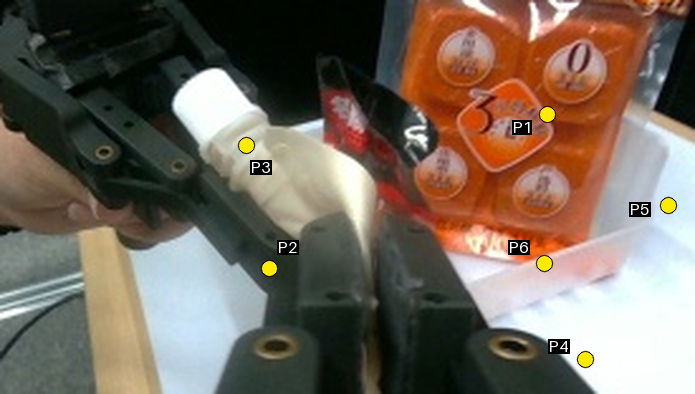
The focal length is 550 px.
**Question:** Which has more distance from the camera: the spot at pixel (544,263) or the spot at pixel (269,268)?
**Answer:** The spot at pixel (544,263).

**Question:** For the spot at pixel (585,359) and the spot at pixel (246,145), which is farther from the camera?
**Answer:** The spot at pixel (585,359).

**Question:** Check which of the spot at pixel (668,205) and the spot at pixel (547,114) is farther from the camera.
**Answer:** The spot at pixel (668,205).

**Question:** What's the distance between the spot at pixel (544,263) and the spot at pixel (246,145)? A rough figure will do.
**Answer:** 24 centimeters.

